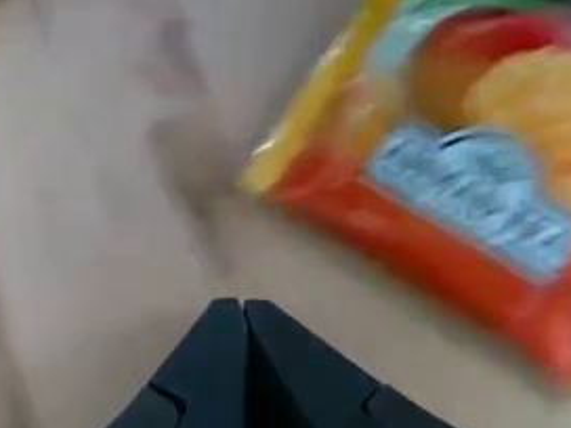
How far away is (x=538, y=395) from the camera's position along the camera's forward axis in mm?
108

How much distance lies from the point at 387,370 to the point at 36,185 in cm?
6.8

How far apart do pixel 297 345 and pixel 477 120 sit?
5.3 centimetres

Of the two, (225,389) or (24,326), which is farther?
(24,326)

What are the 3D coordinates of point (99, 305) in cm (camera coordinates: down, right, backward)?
(1.6, -3.2, -11.3)

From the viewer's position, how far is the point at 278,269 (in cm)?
11.4

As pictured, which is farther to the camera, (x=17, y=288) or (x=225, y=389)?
(x=17, y=288)

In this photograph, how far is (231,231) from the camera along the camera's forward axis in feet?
0.379

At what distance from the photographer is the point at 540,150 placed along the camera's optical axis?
0.115 m

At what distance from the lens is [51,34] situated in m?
0.126

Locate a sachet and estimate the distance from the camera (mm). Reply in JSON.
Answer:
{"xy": [532, 164], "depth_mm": 115}

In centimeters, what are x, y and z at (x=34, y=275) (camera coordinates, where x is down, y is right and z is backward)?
(1.1, -4.4, -11.4)

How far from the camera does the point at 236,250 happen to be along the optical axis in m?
0.115

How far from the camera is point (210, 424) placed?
2.57 inches

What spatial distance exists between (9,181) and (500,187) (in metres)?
0.084

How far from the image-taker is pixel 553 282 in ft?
0.362

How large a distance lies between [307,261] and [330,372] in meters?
0.036
